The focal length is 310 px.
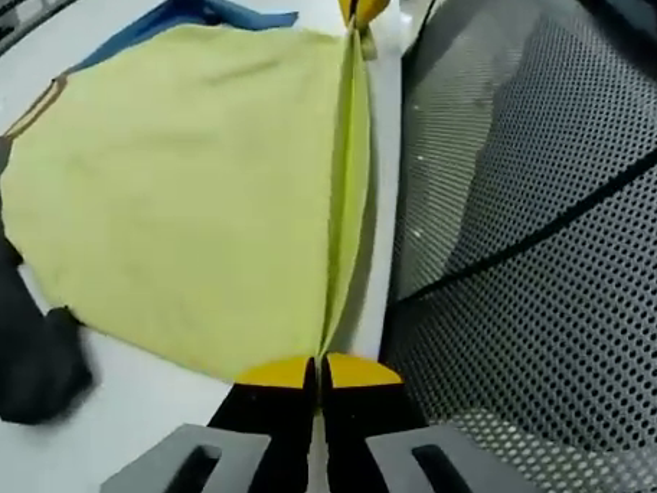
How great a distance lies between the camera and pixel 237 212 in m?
0.161

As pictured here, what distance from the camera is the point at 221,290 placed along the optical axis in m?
0.142

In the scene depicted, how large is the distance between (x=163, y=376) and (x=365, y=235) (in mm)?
132

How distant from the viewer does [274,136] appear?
0.639 feet

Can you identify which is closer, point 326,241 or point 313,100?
point 326,241

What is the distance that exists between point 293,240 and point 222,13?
1.177ft

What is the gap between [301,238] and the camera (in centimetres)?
15.7

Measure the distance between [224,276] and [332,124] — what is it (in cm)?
12.9

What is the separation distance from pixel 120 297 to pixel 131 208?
0.057m

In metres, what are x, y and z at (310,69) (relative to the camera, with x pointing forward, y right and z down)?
(0.236, -0.015, -0.154)

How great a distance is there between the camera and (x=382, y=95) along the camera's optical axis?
24.1 cm

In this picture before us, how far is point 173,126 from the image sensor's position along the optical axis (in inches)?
7.73

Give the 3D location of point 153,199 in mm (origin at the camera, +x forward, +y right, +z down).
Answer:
(162, -106, -26)

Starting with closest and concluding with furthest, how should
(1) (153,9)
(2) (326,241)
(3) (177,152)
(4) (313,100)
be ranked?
(2) (326,241)
(3) (177,152)
(4) (313,100)
(1) (153,9)

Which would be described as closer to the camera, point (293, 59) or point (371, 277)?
point (371, 277)

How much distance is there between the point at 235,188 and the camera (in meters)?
0.169

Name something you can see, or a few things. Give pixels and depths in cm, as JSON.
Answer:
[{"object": "garment", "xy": [192, 191], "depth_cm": 16.5}]

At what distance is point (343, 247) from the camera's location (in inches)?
6.28
